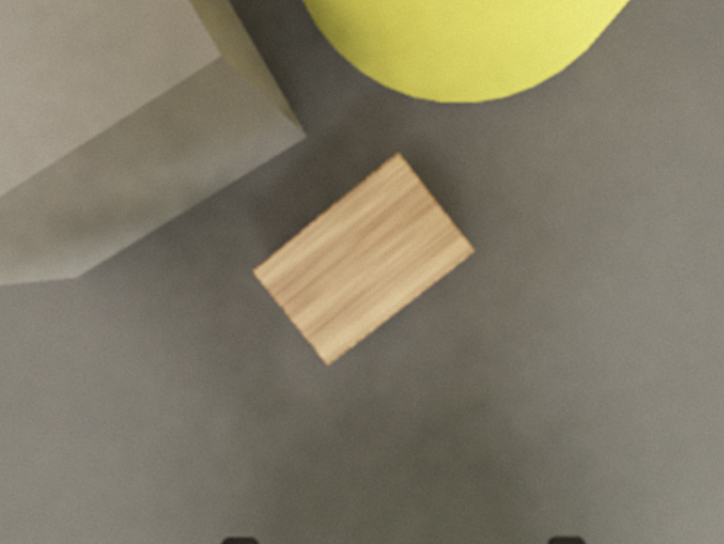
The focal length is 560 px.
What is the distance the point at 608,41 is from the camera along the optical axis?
0.399 feet

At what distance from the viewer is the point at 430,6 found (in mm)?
78

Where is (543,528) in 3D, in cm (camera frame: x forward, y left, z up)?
(12.9, -4.3, -6.2)

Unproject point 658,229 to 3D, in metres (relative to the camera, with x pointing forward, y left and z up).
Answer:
(0.122, -0.067, 0.010)

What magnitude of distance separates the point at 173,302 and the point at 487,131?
0.083 metres

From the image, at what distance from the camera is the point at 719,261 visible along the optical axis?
121mm

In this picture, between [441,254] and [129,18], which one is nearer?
[129,18]

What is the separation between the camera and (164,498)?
13.8 cm

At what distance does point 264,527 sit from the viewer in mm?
136

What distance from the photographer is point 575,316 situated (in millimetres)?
125

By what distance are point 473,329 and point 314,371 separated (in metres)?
0.039

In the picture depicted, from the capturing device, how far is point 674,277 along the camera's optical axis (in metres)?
0.123

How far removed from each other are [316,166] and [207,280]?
37 millimetres

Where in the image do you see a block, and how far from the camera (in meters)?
(362, 259), 0.114 meters

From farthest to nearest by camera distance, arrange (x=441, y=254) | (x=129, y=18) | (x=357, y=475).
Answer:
1. (x=357, y=475)
2. (x=441, y=254)
3. (x=129, y=18)

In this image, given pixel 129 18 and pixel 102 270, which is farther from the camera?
pixel 102 270

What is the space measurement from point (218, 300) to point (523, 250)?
72 mm

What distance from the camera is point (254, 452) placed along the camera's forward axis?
135 mm
